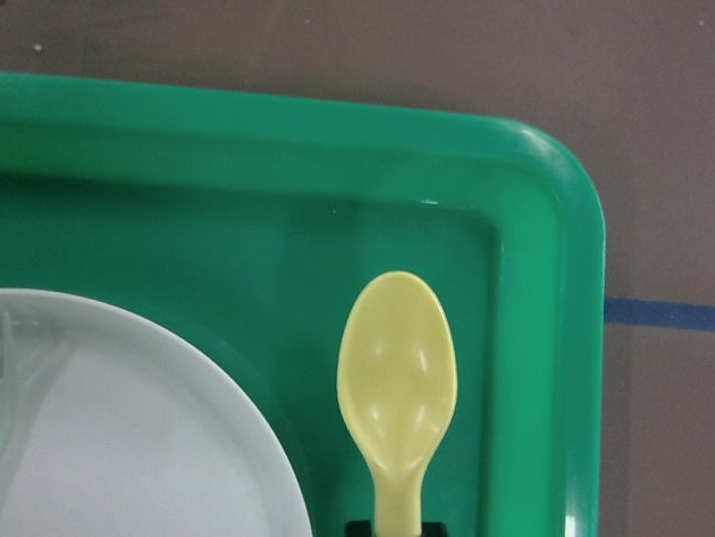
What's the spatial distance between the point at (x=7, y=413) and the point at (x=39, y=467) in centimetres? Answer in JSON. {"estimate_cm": 2.0}
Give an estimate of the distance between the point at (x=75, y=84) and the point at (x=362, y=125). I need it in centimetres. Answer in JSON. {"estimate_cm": 8.1}
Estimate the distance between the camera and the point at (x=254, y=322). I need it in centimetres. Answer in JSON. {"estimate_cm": 17.9}
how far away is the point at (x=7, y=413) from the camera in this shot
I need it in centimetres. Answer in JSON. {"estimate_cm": 16.7}
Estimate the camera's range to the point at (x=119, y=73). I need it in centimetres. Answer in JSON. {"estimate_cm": 18.0}
